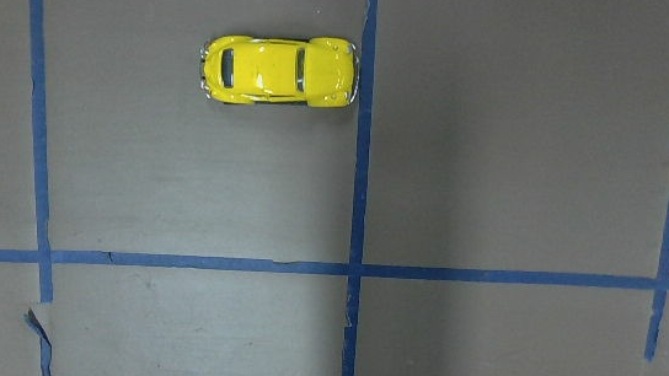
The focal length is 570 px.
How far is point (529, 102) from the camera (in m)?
0.423
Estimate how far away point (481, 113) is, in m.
0.424
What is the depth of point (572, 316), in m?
0.451
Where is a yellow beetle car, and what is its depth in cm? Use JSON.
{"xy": [278, 69], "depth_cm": 38.6}
